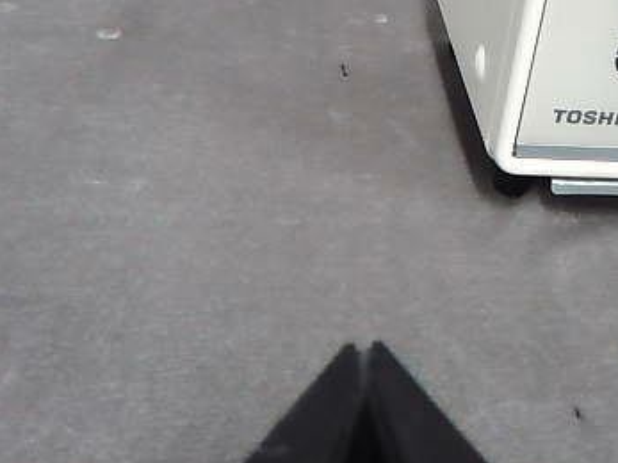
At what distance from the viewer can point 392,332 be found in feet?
0.99

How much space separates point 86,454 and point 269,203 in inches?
5.54

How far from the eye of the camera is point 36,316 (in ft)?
1.00

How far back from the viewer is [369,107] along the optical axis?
0.44 m

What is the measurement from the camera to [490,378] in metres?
0.28

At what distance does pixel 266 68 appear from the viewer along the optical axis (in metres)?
0.47

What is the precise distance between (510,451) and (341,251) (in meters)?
0.11

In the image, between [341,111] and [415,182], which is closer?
[415,182]

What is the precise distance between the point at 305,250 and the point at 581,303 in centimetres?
11.3

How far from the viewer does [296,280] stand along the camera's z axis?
32.3 centimetres

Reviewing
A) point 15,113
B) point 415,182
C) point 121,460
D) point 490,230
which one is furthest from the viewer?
point 15,113

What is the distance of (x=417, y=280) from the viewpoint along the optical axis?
325 millimetres

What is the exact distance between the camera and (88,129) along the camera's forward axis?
40.7cm

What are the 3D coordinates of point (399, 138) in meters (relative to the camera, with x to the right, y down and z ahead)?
(0.047, -0.048, 0.412)

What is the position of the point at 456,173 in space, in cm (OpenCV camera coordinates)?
(7.2, -2.8, 38.8)

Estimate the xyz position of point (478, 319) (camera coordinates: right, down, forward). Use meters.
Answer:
(0.064, 0.034, 0.308)

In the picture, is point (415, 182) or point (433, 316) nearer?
point (433, 316)

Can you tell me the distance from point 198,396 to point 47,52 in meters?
0.28

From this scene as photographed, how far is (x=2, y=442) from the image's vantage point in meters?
0.26

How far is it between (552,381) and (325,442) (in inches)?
8.34

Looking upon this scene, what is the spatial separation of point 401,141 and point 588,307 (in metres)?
0.14

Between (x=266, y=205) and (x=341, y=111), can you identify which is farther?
(x=341, y=111)

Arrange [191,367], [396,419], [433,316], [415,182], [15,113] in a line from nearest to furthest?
[396,419], [191,367], [433,316], [415,182], [15,113]
